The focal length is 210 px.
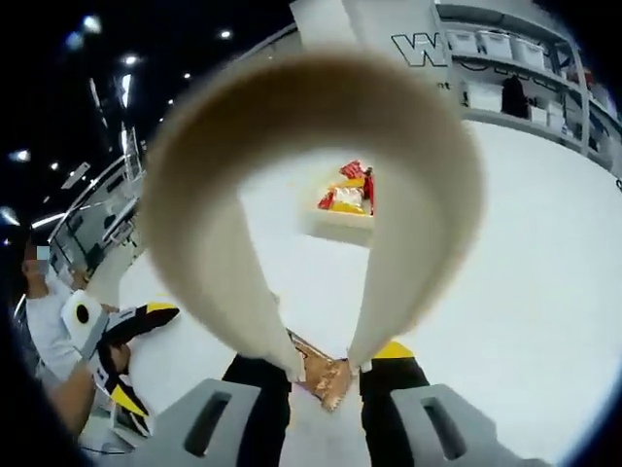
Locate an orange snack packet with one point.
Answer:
[326,377]

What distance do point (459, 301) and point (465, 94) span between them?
2.223 meters

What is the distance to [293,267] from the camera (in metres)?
0.224

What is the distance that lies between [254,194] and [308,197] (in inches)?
6.07

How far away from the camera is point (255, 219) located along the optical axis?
1.089 feet

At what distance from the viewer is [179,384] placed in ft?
0.431

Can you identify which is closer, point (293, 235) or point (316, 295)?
point (316, 295)

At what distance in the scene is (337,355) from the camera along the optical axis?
0.139 metres

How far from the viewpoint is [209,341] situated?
0.170m

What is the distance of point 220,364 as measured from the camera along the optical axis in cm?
14.8

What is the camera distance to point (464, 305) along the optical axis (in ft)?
0.444

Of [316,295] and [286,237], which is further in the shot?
[286,237]

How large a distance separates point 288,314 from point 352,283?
6.6 centimetres

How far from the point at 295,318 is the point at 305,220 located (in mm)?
151

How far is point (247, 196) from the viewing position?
0.428m

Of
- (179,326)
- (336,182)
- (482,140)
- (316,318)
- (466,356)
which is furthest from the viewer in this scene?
(482,140)

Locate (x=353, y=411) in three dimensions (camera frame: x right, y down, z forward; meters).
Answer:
(0.021, 0.115, 0.103)

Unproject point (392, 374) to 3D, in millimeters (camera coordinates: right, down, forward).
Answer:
(28, 52, 65)
